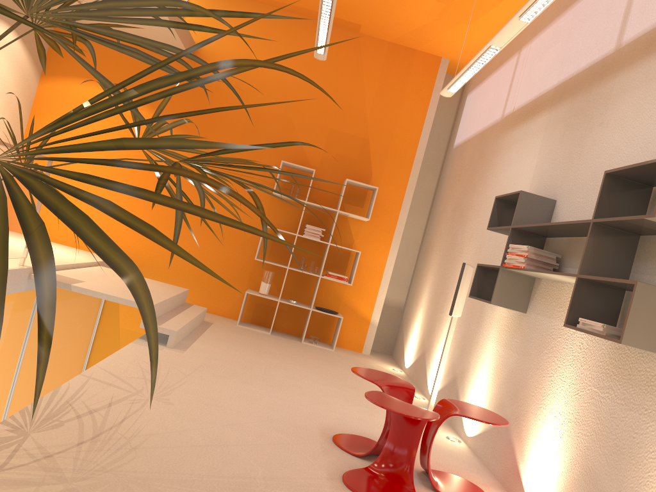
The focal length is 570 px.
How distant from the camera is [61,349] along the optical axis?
5931 mm

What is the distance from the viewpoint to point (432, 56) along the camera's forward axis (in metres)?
7.13

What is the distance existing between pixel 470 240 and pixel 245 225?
4897mm

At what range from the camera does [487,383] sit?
4.13m

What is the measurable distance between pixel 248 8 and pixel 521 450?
5899 mm

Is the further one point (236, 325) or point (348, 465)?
point (236, 325)

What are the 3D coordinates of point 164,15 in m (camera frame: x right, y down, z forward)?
(-0.39, -0.55, 1.37)

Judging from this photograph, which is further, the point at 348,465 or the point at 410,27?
the point at 410,27

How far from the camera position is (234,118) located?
699cm

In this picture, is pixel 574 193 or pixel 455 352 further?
pixel 455 352

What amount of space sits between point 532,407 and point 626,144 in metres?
1.61

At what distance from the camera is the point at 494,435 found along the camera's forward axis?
3791 mm

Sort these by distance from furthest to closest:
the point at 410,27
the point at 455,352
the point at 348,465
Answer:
the point at 410,27 → the point at 455,352 → the point at 348,465

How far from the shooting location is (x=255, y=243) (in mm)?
7009

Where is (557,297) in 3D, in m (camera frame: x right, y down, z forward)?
(1.39, 0.31, 3.45)

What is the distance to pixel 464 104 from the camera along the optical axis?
7.23 metres

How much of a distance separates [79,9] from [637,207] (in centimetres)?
257

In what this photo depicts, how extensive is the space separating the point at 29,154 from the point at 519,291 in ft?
11.2

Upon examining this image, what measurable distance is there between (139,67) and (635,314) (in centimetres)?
631

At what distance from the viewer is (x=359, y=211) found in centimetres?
709

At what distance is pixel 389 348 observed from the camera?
7.62 metres

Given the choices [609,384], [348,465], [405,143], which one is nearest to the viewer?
[609,384]

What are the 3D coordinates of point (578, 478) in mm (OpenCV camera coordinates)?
(1212, 1125, 2745)
